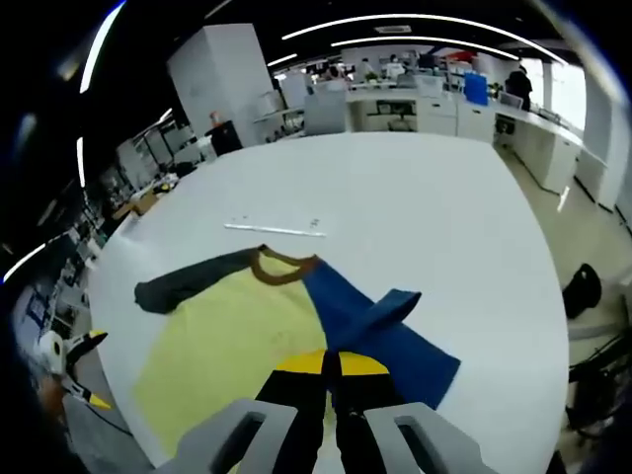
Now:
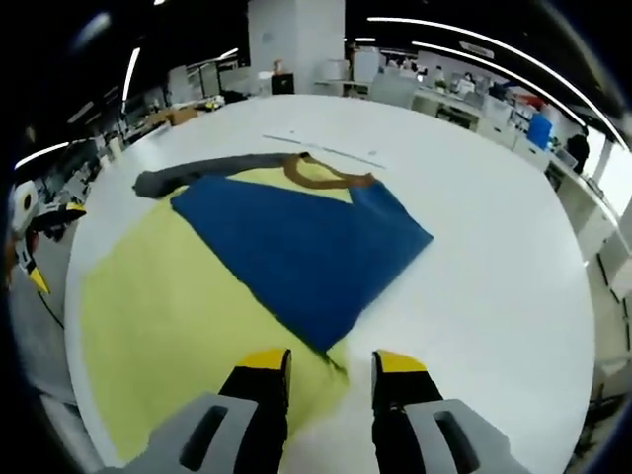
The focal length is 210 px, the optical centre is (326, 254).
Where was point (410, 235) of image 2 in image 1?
[353, 308]
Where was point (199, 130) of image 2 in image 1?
[165, 218]
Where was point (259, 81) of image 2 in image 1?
[201, 148]
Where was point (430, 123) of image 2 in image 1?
[366, 143]
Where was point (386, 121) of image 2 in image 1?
[323, 166]
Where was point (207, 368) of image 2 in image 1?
hidden
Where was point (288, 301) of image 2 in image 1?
hidden
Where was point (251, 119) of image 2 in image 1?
[207, 202]
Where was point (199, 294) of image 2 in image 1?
[234, 388]
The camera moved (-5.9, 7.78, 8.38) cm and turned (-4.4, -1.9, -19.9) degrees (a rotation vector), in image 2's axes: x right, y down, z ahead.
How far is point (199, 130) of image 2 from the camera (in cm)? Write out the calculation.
Match in image 1: (165, 218)
Lens distortion: too large to triangulate
Estimated depth ≈ 56.5 cm
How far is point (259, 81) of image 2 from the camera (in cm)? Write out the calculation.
Match in image 1: (201, 148)
Lens distortion: too large to triangulate
Estimated depth ≈ 82.7 cm
